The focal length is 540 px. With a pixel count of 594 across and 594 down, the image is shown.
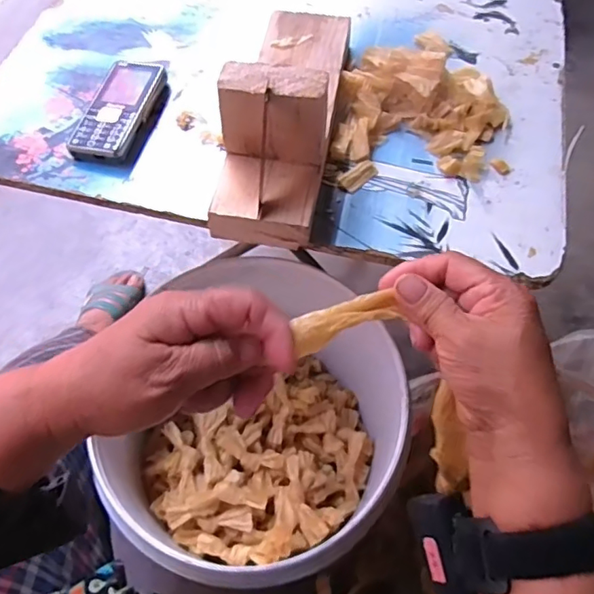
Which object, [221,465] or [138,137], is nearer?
[138,137]

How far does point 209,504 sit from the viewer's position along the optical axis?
57.0 centimetres

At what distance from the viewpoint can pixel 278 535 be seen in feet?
1.80

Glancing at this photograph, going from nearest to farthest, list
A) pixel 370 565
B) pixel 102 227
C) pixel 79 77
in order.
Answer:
pixel 79 77
pixel 370 565
pixel 102 227

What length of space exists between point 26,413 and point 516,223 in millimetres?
391

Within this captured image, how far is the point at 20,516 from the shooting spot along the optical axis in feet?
0.98

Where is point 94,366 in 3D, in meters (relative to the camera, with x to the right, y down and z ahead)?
(-0.097, 0.033, 0.257)

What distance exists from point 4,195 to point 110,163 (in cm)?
75.7

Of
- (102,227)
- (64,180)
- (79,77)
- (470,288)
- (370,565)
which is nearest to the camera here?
(470,288)

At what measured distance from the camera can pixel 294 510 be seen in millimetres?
571

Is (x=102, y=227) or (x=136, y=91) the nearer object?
(x=136, y=91)

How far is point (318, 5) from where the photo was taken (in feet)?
1.93

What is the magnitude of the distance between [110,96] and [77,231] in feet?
1.99

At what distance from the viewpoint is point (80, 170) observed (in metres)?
0.49

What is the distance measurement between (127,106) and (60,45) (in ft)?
0.52

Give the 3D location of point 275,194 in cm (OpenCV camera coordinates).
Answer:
(-1.8, -8.4, 43.3)

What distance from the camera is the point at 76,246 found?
1031mm

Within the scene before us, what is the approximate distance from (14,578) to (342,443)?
36.8 cm

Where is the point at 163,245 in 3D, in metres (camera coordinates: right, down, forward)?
(-0.263, -0.102, 1.046)

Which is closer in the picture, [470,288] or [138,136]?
[470,288]

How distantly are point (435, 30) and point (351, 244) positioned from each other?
29.7cm

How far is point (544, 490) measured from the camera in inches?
10.74

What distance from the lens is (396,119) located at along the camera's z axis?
0.50 m
